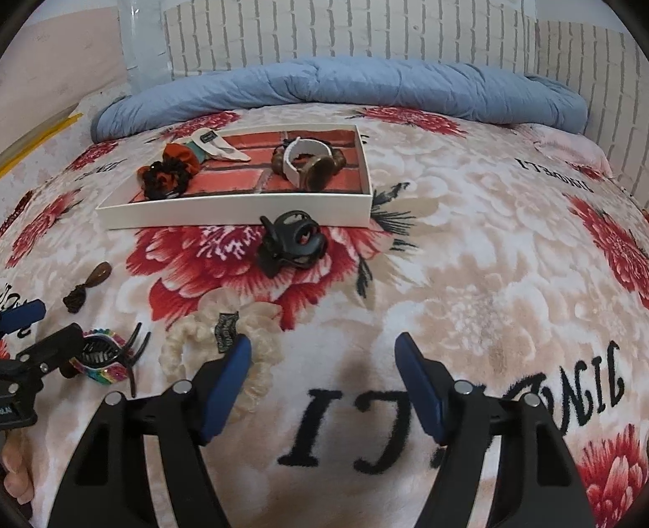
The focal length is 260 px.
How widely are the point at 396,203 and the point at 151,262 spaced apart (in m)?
0.259

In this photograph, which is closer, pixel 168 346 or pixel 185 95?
pixel 168 346

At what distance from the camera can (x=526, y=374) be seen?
12.0 centimetres

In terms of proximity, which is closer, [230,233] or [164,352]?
[164,352]

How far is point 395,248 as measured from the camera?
215 millimetres

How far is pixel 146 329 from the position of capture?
6.15 inches

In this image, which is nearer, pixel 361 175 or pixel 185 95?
pixel 361 175

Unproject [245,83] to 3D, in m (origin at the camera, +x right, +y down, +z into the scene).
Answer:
(-0.245, -0.564, 0.631)

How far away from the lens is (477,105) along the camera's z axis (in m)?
0.567

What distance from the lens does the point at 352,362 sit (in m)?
0.145

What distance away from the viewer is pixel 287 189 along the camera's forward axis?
0.283m

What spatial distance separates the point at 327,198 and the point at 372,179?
0.121 meters

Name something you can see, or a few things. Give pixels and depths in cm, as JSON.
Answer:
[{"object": "floral bedspread", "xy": [488, 265], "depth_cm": 19.1}, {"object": "cream scrunchie", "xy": [220, 336], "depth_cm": 14.1}]

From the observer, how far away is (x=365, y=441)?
10.9 cm

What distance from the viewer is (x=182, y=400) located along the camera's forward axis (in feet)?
0.208

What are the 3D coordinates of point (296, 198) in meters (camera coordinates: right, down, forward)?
(-0.024, -0.055, 0.214)

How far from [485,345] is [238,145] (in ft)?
1.473

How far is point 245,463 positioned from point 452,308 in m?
0.166
